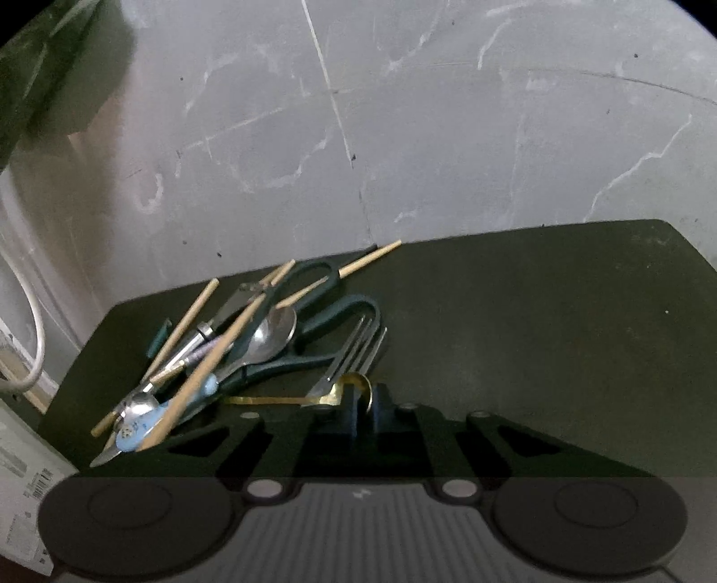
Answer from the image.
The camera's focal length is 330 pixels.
Between the spot at column 189, row 274 and the spot at column 107, row 491, the one closer to the camera is the spot at column 107, row 491.
The range from the camera to the spot at column 470, row 317 is 0.209 m.
The spot at column 364, row 219 has a depth from the camera of 0.284 m.
Comparing how far the spot at column 266, row 487 and the spot at column 600, row 137 are from the camera, the nearer is the spot at column 266, row 487.
As the crow flies, the spot at column 107, row 491 to the spot at column 600, row 137 is 0.351 m.
The distance between the camera and the spot at column 598, row 508 comes out to 0.039 m.
distance from the spot at column 266, row 487 to the spot at column 598, row 508 is roughly 0.059 m
